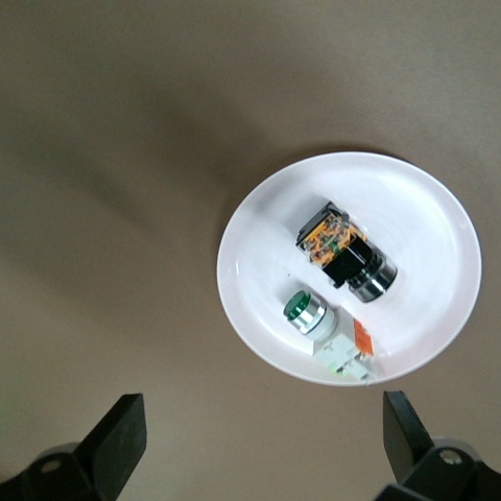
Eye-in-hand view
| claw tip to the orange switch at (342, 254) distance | 11.9 centimeters |
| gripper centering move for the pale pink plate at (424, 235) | right by 10.4 centimeters / up by 5.8 centimeters |
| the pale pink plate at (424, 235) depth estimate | 27.8 centimeters |
